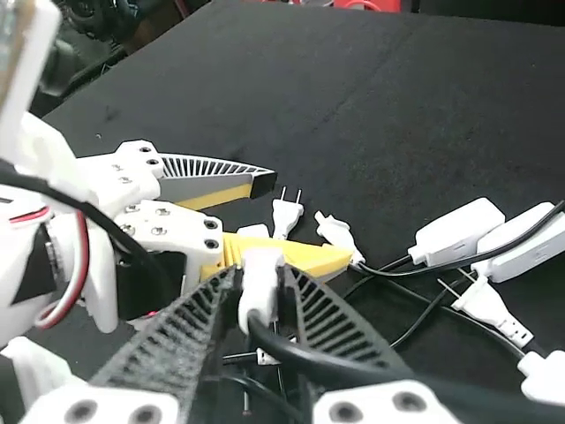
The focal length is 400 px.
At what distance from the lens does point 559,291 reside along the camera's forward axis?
0.22m

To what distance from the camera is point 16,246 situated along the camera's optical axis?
0.12 meters

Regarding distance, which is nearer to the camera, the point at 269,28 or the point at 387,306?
the point at 387,306

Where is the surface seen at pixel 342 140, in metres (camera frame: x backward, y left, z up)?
(-0.331, -0.054, 0.054)

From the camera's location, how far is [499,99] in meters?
0.31

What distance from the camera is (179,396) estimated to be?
0.254 ft

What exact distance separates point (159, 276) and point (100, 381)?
0.06 metres

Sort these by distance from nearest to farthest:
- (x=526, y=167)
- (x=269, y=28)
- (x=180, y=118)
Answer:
(x=526, y=167) < (x=180, y=118) < (x=269, y=28)

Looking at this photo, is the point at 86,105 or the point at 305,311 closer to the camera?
the point at 305,311

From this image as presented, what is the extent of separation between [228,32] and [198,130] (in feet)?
0.58

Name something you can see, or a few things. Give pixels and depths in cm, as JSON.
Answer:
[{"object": "white plug", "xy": [259, 291], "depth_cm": 11.5}]

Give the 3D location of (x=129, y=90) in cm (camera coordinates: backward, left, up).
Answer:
(-48.6, 17.9, 14.0)

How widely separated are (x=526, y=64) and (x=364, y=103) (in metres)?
0.13

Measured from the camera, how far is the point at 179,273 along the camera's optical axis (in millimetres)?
143

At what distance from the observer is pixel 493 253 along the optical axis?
23.0cm

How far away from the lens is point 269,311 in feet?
0.37

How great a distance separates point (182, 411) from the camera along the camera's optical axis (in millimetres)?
74

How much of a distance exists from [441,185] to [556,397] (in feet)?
0.47
